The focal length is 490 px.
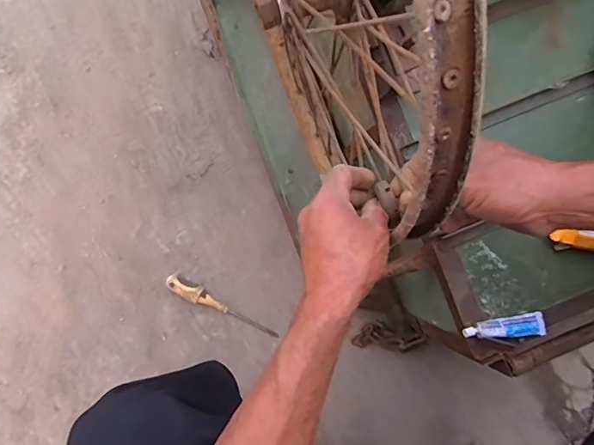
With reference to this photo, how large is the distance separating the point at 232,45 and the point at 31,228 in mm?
488

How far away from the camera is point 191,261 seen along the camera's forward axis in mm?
893

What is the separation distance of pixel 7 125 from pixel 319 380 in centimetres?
85.7

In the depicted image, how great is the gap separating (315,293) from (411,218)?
9.6 centimetres

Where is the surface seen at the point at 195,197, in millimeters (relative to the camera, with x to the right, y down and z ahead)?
(-192, -48, 928)

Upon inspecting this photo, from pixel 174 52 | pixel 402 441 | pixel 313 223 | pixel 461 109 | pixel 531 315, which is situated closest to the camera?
pixel 461 109

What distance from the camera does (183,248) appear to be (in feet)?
2.945

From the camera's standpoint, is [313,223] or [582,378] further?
[582,378]

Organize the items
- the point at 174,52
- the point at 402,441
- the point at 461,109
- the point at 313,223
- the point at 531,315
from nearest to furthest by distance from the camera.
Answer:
the point at 461,109, the point at 313,223, the point at 531,315, the point at 402,441, the point at 174,52

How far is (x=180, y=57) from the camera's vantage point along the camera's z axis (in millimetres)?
1007

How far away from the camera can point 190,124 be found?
964 millimetres

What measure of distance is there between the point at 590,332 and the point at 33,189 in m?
0.921

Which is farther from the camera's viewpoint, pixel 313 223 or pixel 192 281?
pixel 192 281

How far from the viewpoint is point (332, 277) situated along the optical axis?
0.394m

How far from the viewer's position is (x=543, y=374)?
2.974 ft

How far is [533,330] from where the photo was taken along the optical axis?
2.018 feet

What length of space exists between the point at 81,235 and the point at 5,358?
239mm

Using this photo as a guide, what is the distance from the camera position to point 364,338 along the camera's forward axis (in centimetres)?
87.2

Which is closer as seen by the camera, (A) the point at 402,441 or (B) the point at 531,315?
(B) the point at 531,315

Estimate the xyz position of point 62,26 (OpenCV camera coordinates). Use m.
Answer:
(-0.481, -0.403, 1.000)

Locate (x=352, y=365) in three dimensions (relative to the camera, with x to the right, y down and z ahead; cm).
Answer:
(9.7, 25.3, 87.0)

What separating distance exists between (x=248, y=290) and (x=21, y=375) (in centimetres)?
40.5

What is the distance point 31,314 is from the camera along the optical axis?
84.7 cm
